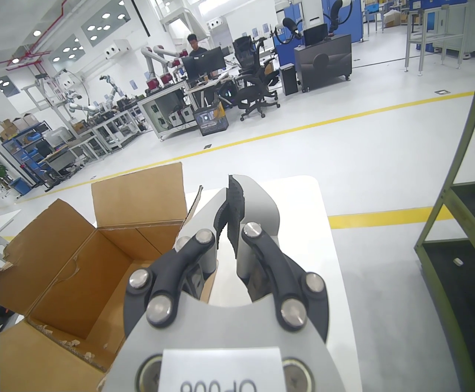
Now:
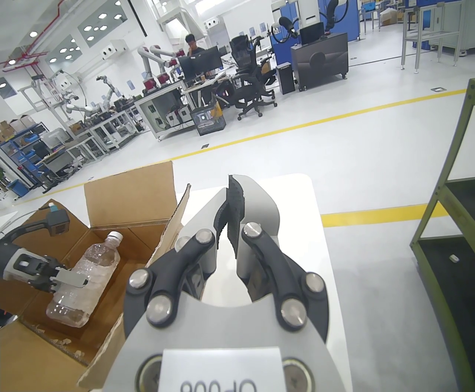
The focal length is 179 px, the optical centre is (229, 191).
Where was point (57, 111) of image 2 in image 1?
[60, 110]
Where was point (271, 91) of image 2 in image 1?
[274, 92]
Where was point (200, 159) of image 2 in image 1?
[203, 159]
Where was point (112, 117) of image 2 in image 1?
[115, 116]
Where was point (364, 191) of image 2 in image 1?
[368, 193]
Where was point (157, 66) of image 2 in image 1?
[160, 66]
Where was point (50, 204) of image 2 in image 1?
[57, 203]
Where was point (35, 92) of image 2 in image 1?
[39, 91]
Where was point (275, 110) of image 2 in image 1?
[278, 111]
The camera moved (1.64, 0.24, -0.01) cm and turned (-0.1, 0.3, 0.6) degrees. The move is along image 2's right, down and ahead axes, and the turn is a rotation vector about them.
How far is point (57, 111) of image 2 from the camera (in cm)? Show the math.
In image 1: (60, 110)
Lens distortion: too large to triangulate
Depth by eye: about 465.5 cm
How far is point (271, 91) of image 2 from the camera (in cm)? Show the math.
In image 1: (274, 92)
Lens distortion: small
With the camera's turn undone = (274, 92) rotated by (0.1, -0.3, -0.6) degrees = (272, 91)
Disparity in x = 272 - 271 = 1 px, too small to triangulate
Depth by eye: about 324.8 cm
